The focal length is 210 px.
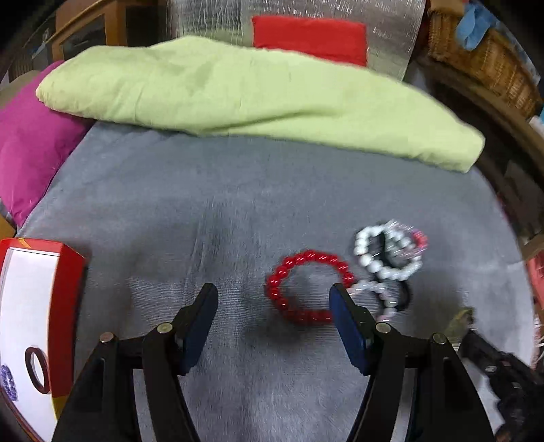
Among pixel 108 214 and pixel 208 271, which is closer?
pixel 208 271

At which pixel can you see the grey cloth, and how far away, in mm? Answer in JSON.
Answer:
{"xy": [204, 211], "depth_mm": 183}

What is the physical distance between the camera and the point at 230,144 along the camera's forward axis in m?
0.245

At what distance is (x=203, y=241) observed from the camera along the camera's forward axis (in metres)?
0.166

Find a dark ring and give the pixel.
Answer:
(36, 372)

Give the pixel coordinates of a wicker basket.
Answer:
(483, 58)

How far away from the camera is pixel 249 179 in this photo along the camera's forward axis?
0.687ft

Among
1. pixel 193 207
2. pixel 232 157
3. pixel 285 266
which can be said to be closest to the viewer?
pixel 285 266

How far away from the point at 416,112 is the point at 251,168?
306 millimetres

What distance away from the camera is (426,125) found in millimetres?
244

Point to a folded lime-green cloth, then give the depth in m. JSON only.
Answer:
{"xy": [238, 92], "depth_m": 0.225}

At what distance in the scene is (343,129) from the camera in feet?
0.830

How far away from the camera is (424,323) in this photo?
13.1 cm

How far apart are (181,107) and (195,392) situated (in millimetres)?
298

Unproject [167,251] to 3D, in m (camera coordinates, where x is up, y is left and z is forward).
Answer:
(-0.015, 0.087, 0.159)

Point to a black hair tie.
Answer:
(405,299)

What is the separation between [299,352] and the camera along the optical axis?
0.123 m

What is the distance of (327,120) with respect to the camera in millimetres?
252

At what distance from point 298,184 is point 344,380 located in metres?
0.182

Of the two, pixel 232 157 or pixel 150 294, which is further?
pixel 232 157

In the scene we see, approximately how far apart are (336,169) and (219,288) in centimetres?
18.3

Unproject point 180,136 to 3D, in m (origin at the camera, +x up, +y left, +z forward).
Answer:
(0.139, 0.130, 0.255)

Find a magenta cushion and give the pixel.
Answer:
[27,153]
